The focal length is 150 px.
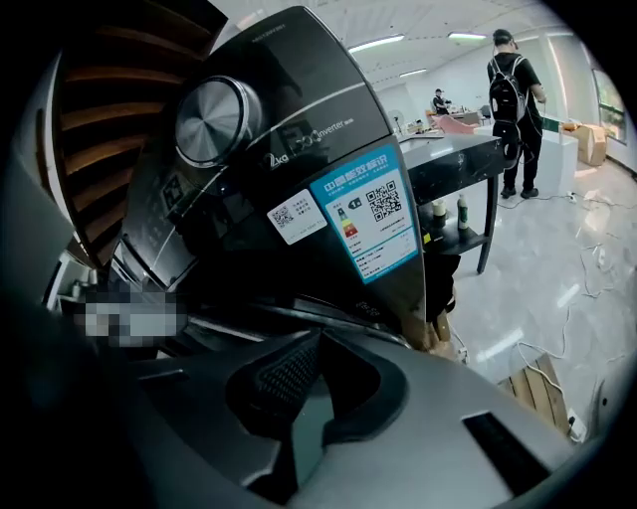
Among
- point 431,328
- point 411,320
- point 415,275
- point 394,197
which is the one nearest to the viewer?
point 394,197

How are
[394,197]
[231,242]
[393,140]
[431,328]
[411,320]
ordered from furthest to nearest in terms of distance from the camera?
[431,328], [411,320], [231,242], [394,197], [393,140]

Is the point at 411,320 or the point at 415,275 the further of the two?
the point at 411,320

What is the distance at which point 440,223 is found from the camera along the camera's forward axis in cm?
81.3

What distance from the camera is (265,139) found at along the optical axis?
3.32 inches

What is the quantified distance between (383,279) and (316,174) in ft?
0.416

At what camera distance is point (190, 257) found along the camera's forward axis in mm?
146

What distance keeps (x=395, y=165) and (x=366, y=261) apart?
0.088 m

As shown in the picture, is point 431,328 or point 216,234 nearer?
point 216,234

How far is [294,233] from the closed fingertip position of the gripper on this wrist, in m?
0.077

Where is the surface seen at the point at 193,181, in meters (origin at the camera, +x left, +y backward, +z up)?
(0.109, -0.098, 0.064)

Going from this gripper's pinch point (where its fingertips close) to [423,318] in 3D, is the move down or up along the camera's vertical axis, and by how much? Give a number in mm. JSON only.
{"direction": "down", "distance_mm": 63}

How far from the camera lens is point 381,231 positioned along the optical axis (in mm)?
125

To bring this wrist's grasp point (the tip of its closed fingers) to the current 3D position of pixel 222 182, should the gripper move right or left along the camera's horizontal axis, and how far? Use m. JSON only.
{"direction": "left", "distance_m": 0.071}

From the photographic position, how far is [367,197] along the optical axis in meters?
0.109

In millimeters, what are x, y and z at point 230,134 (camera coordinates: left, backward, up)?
(56, -69, 76)

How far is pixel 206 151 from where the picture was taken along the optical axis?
7.4 centimetres

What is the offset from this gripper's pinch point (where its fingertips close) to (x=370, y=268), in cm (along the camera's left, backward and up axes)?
(-5.8, -4.1, 4.0)

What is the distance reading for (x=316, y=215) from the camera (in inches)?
4.57

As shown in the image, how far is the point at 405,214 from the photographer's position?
117 millimetres

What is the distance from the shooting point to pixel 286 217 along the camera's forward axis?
0.385ft

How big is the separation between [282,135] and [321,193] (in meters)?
0.050

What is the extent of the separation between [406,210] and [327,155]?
79 mm

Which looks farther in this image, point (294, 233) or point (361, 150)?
point (294, 233)

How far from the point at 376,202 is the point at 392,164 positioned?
0.103 feet

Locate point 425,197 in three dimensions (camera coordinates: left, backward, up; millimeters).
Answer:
(-386, -466, 218)

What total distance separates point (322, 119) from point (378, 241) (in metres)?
0.105
